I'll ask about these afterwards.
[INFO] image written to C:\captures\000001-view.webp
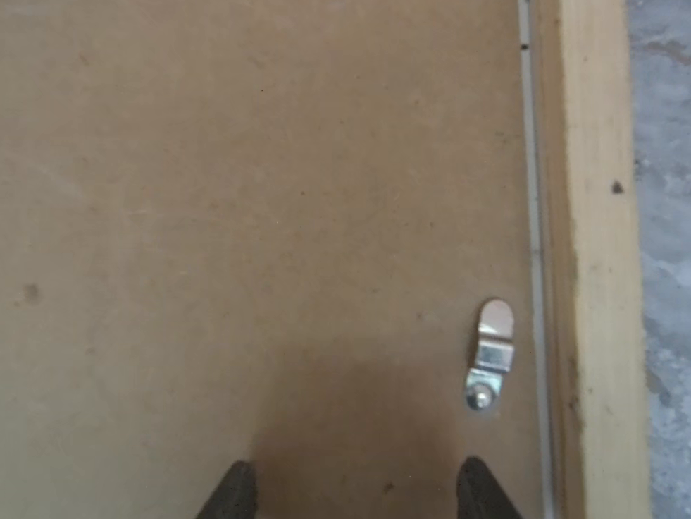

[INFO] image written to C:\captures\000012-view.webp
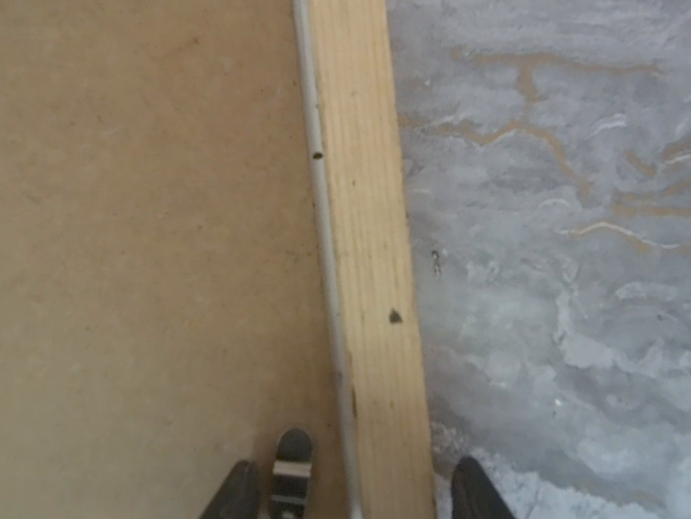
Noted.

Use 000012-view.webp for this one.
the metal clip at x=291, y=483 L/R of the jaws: left
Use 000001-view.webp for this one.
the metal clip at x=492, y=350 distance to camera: 10.3 centimetres
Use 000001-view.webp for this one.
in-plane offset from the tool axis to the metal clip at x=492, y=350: right by 3.1 centimetres; up by 1.7 centimetres
